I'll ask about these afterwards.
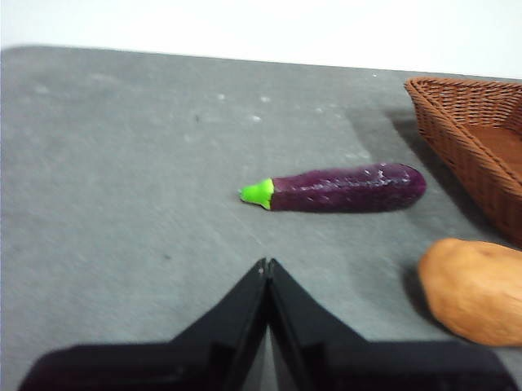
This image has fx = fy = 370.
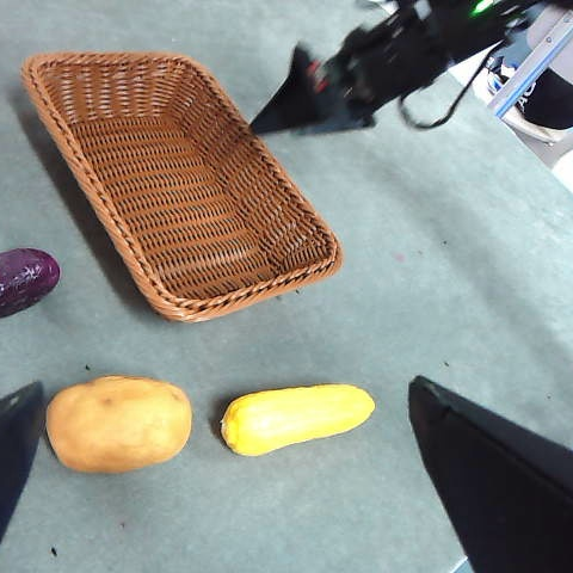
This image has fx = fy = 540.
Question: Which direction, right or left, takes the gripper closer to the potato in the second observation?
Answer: left

